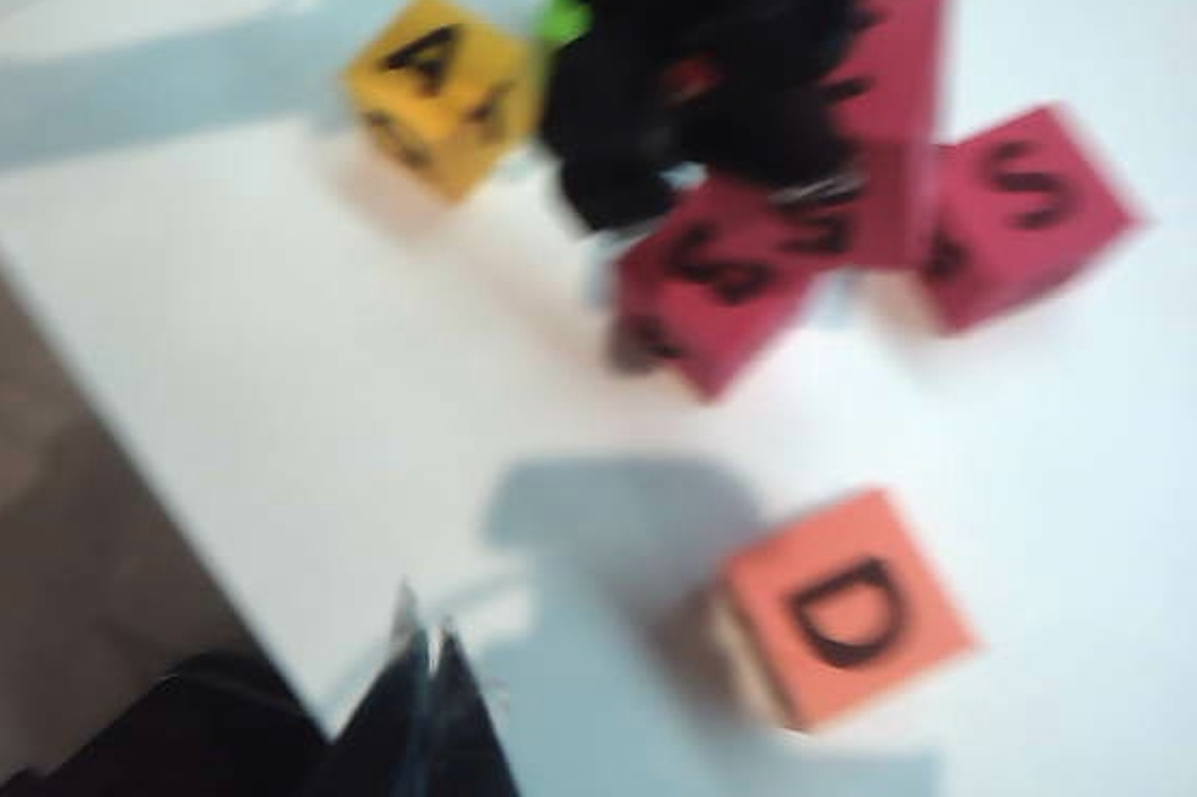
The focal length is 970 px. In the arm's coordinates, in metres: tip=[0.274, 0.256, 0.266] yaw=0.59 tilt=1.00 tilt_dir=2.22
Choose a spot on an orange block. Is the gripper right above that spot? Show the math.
Orange block: at (837, 598)
Spot straight below the gripper: (573, 721)
Error right in the image ≈ 0.077 m
Error up in the image ≈ 0.032 m
Image right, in the arm's axes = (cos(yaw), sin(yaw)) = (cos(0.59), sin(0.59)) = (0.831, 0.556)
Image up, in the arm's axes = (-sin(yaw), cos(yaw)) = (-0.556, 0.831)
Move = error right · image right + error up · image up = 0.077 · (0.831, 0.556) + 0.032 · (-0.556, 0.831) = (0.046, 0.069) m
Goal = tip + move = (0.274, 0.256) + (0.046, 0.069) = (0.320, 0.325) m
Distance to move = √(0.046² + 0.069²) = 0.083 m
Lined up (within 0.02 m)? 0.083 ≥ 0.02, so no
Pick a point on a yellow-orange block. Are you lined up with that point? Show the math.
Yellow-orange block: at (445, 87)
Spot straight below the gripper: (573, 721)
Error right in the image ≈ -0.041 m
Error up in the image ≈ 0.204 m
Image right, in the arm's axes = (cos(yaw), sin(yaw)) = (cos(0.59), sin(0.59)) = (0.831, 0.556)
Image up, in the arm's axes = (-sin(yaw), cos(yaw)) = (-0.556, 0.831)
Move = error right · image right + error up · image up = -0.041 · (0.831, 0.556) + 0.204 · (-0.556, 0.831) = (-0.147, 0.147) m
Goal = tip + move = (0.274, 0.256) + (-0.147, 0.147) = (0.127, 0.403) m
Distance to move = √((-0.147)² + 0.147²) = 0.208 m
Lined up (within 0.02 m)? 0.208 ≥ 0.02, so no
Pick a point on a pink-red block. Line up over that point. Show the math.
Pink-red block: at (1032, 211)
Spot straight below the gripper: (573, 721)
Error right in the image ≈ 0.148 m
Error up in the image ≈ 0.147 m
Image right, in the arm's axes = (cos(yaw), sin(yaw)) = (cos(0.59), sin(0.59)) = (0.831, 0.556)
Image up, in the arm's axes = (-sin(yaw), cos(yaw)) = (-0.556, 0.831)
Move = error right · image right + error up · image up = 0.148 · (0.831, 0.556) + 0.147 · (-0.556, 0.831) = (0.041, 0.204) m
Goal = tip + move = (0.274, 0.256) + (0.041, 0.204) = (0.315, 0.460) m
Distance to move = √(0.041² + 0.204²) = 0.208 m
Already lined up (within 0.02 m)? 0.208 ≥ 0.02, so no
